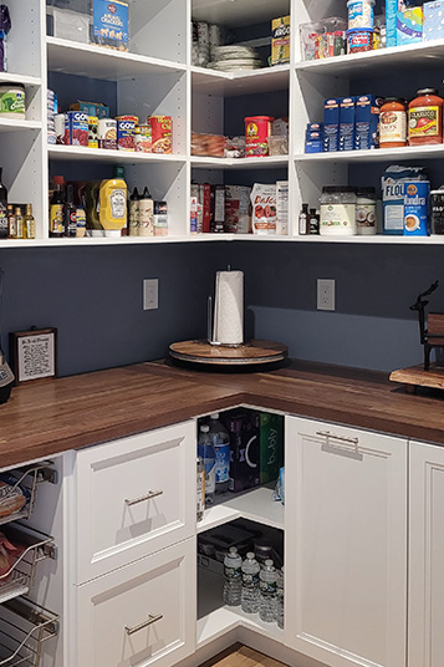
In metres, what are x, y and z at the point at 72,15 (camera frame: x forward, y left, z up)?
(2.59, 0.45, 0.95)

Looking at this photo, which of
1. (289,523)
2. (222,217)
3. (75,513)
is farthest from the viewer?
(222,217)

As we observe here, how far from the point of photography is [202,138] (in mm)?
2989

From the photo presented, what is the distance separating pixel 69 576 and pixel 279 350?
117cm

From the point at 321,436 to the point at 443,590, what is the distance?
535 mm

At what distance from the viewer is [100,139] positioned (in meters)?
2.66

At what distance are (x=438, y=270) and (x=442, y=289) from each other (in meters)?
0.06

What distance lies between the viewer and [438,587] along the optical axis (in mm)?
2205

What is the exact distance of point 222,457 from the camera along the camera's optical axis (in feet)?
9.31

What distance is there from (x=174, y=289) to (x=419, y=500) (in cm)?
140

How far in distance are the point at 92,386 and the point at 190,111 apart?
1021mm

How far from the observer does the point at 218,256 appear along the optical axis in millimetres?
3436

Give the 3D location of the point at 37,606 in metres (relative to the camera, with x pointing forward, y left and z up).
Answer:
(2.25, 0.50, -0.74)

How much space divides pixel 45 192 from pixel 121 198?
350 mm

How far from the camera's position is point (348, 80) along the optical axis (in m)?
2.98

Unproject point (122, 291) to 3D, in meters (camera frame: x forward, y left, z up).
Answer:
(3.05, 0.36, 0.15)

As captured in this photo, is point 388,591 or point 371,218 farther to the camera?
point 371,218

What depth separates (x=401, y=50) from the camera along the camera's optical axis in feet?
8.20

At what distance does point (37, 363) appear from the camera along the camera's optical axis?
2.75 metres

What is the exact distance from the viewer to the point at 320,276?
314cm

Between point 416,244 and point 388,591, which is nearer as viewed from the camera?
point 388,591

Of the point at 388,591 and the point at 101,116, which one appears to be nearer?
the point at 388,591

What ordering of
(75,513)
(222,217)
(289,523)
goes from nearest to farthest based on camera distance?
(75,513)
(289,523)
(222,217)
